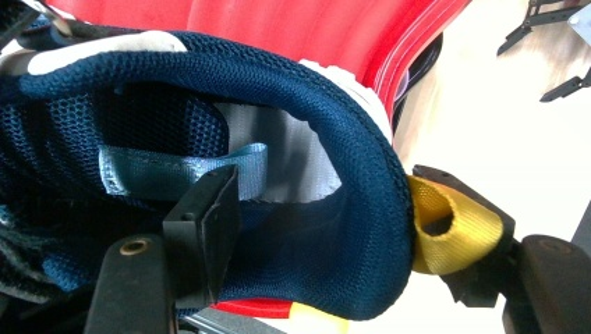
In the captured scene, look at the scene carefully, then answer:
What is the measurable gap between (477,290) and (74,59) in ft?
0.408

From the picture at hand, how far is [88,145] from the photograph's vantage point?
95 millimetres

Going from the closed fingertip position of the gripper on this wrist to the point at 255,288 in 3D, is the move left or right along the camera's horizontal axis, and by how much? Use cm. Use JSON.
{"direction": "left", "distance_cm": 2.3}

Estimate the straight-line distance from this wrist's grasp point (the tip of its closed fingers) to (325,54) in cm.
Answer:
8.7

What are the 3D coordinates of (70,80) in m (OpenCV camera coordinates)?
(-0.065, -0.025, 0.086)

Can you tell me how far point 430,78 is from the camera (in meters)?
0.433

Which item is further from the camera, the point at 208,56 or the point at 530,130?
the point at 530,130

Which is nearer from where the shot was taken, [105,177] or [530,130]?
[105,177]

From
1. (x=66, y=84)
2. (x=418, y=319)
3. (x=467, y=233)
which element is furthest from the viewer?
(x=418, y=319)

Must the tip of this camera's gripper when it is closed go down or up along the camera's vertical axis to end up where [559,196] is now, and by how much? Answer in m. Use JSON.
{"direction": "down", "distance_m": 0.033}

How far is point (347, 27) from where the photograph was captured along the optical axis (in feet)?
0.532

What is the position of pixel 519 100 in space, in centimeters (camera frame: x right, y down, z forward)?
(30.2, -9.0, 40.6)

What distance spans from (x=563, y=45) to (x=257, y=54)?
47.8 centimetres

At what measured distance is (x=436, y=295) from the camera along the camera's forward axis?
1.521ft

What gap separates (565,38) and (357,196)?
475 mm

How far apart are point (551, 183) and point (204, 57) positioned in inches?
19.45

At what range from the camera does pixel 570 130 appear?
394mm

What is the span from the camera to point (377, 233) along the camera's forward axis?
0.075 meters

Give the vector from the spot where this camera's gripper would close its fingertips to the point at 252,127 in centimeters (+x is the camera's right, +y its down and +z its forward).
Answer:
(-2.7, -2.3, 0.7)

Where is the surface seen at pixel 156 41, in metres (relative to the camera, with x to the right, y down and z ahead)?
(-0.038, -0.034, 0.082)

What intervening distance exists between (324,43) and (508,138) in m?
0.374

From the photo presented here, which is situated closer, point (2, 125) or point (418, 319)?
point (2, 125)

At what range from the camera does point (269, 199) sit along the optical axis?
0.468ft

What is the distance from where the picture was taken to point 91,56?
87mm

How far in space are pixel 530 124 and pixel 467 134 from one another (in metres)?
0.077

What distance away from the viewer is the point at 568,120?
0.394 meters

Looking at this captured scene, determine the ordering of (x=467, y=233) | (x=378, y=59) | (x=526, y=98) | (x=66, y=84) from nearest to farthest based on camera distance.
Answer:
(x=467, y=233), (x=66, y=84), (x=378, y=59), (x=526, y=98)
